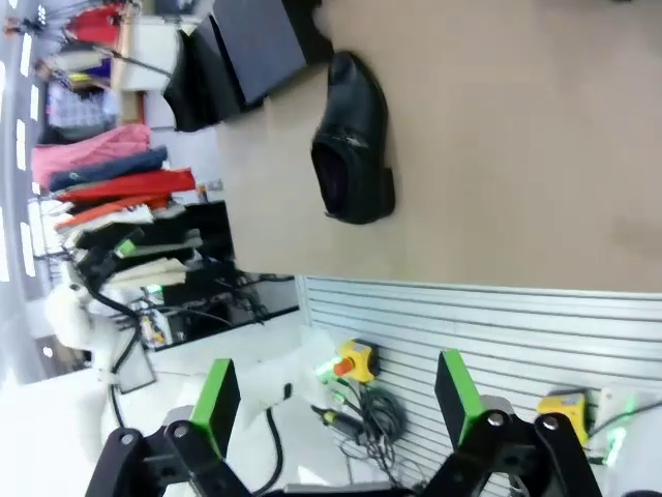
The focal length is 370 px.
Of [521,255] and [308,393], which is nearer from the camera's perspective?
[521,255]

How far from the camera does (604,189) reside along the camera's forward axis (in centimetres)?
30.6

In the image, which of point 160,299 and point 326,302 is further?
point 160,299

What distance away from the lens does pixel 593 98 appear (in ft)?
0.95

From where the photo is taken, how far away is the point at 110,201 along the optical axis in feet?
5.61

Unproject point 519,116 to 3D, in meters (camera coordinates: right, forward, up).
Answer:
(0.211, 0.362, 0.157)

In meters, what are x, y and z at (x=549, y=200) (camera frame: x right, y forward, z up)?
(0.240, 0.359, 0.062)

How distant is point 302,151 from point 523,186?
431 mm

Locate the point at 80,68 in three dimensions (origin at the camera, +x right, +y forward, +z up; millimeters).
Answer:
(-3003, 3363, 2254)

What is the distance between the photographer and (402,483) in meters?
0.86

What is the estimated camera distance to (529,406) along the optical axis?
0.56 m

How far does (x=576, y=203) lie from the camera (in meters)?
0.34

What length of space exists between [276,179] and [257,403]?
504mm

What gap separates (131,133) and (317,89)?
173.2 centimetres

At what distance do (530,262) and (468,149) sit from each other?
15.5 centimetres

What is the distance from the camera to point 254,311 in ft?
10.33

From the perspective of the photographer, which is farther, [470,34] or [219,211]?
[219,211]

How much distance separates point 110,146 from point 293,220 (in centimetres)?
159.8

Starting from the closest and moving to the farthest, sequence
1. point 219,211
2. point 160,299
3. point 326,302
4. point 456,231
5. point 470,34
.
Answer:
point 470,34 → point 456,231 → point 326,302 → point 219,211 → point 160,299

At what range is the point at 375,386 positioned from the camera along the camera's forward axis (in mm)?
874

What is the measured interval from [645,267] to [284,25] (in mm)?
600

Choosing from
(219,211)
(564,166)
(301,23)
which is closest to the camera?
(564,166)

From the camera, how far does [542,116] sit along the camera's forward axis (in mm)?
342
